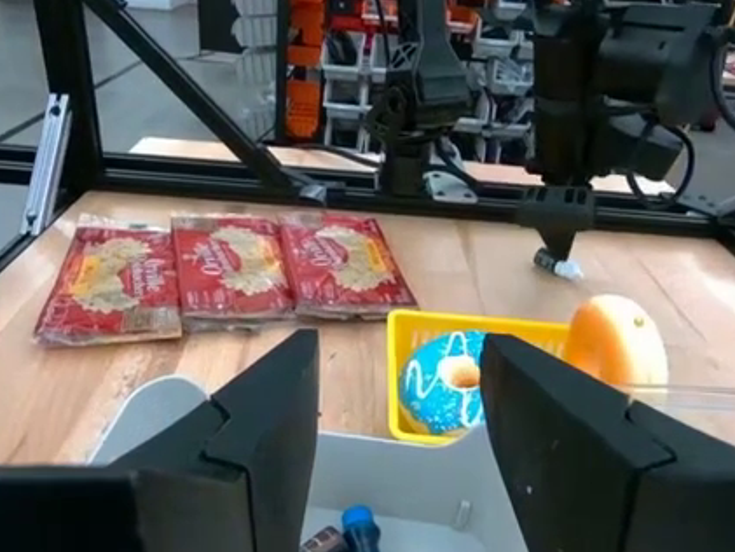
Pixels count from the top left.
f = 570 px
(1) How far does the hand have to reach forward to get level with the orange doughnut? Measure in centimeters.
Solution: 16.3
(2) What translation of the gripper, in its own frame, lands the fingertips on the blue-iced donut? Measure in centimeters. Count right and up and forward as positive.
Solution: [+4.4, -12.5, +18.0]
(3) Is the orange doughnut left or right of the robot hand?
Solution: right
(4) Estimate the distance between the camera and the small bottle at (362, 530). Measure in centimeters.
Solution: 28.0
(5) For alignment with the small bottle at (362, 530), how should the TCP move across and up or down in its own frame? Measure in centimeters. Use signs: + is right and up.
Solution: [-0.1, -17.2]
